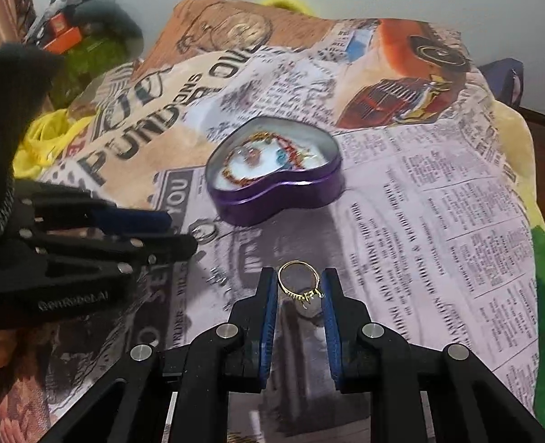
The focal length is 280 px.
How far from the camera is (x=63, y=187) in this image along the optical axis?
153mm

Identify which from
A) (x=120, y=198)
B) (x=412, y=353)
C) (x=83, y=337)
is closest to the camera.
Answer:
(x=412, y=353)

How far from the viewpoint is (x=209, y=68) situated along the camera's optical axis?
0.327 meters

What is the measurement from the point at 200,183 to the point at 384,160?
0.521 feet

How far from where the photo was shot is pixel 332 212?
19.3 cm

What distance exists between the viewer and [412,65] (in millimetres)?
413

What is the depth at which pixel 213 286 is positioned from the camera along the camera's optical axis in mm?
165

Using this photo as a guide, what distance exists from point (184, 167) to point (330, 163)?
0.142 meters

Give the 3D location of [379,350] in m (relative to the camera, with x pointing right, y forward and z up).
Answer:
(0.029, 0.069, -0.037)

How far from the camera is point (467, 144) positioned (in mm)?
224

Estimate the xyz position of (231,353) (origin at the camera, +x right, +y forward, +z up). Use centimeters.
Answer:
(-1.2, 7.5, -3.8)

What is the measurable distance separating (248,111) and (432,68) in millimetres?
376

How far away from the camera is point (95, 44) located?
111.1 cm

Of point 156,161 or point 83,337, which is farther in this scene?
point 156,161

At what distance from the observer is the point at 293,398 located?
11.4 centimetres

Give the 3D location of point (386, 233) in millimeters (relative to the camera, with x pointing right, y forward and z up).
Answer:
(73, 170, -9)

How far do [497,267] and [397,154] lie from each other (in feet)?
0.409

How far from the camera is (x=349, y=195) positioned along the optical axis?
201 millimetres

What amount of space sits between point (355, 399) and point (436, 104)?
327mm

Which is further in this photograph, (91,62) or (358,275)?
(91,62)

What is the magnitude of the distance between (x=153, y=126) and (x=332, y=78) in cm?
21.0

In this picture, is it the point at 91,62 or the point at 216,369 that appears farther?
the point at 91,62

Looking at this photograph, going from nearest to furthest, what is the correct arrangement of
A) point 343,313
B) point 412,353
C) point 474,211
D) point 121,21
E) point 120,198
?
point 412,353 < point 343,313 < point 474,211 < point 120,198 < point 121,21
